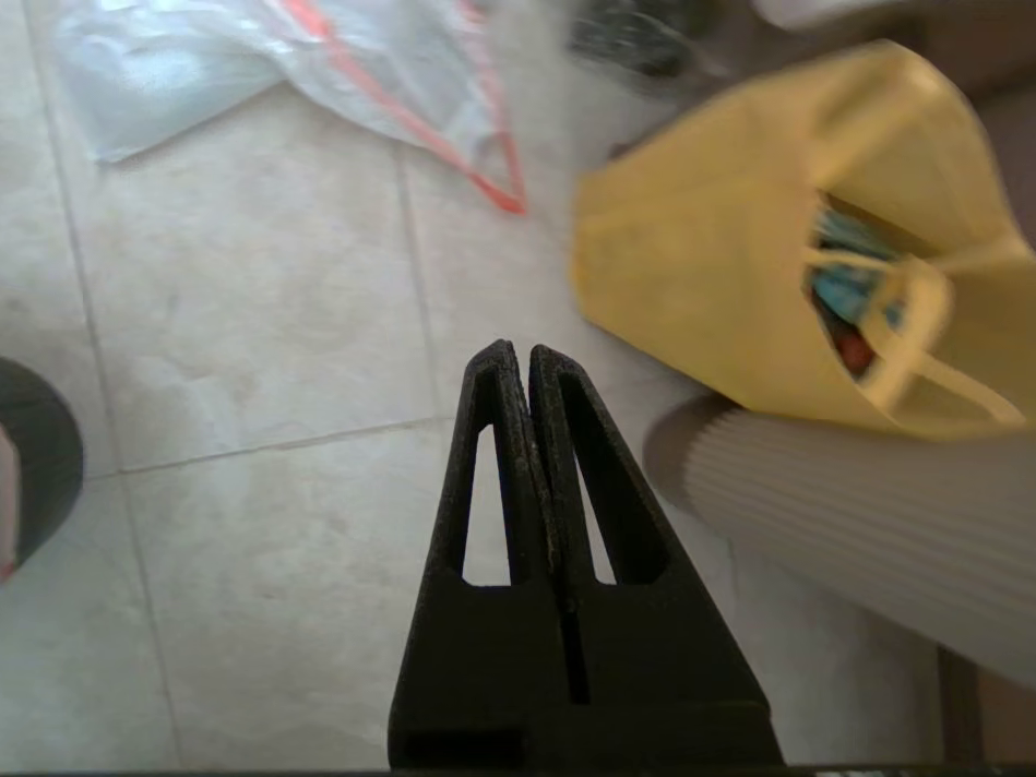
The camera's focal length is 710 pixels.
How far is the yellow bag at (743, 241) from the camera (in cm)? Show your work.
Actual span ≈ 35.7 cm
Endpoints: (573, 243), (1025, 240)
Apparent span = √((1025 − 573)² + (243 − 240)²) = 452 px
Distance = focal length × actual span / apparent span = 710 × 35.7 / 452 = 56.1 cm
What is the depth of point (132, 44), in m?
0.554
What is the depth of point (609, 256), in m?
0.649
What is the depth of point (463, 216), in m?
0.677
